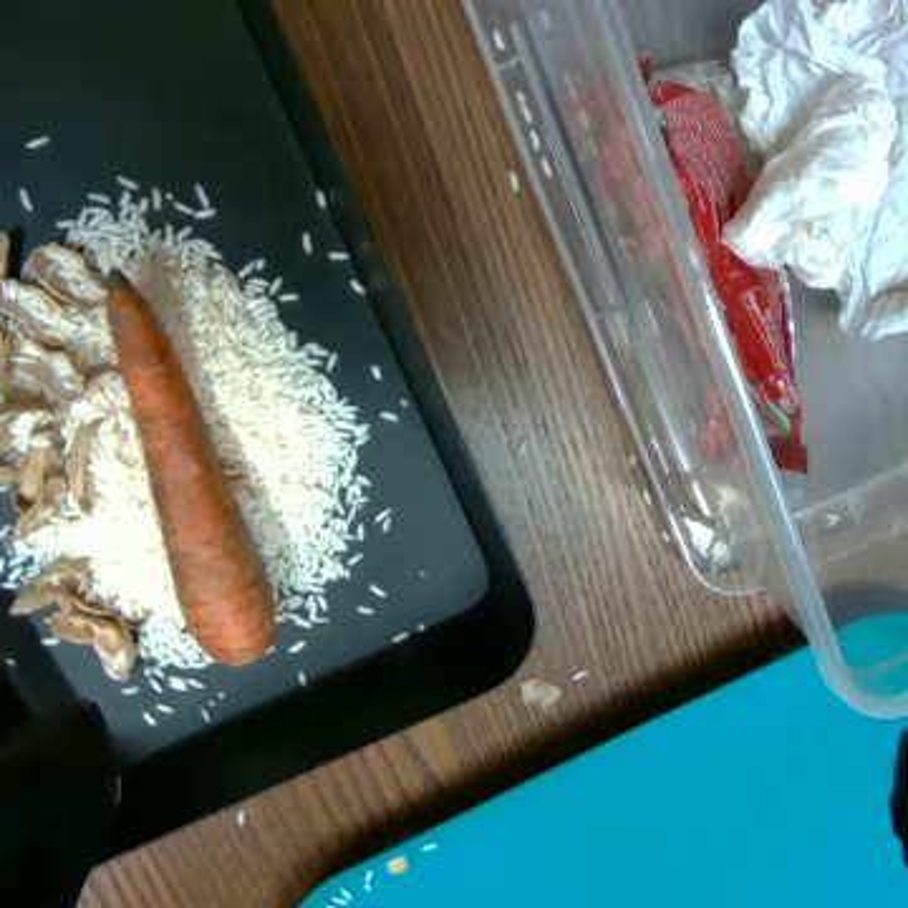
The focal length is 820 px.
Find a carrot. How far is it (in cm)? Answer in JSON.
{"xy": [220, 583], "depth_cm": 25.5}
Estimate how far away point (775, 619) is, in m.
0.324
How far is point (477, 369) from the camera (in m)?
0.281
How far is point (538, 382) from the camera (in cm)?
28.6
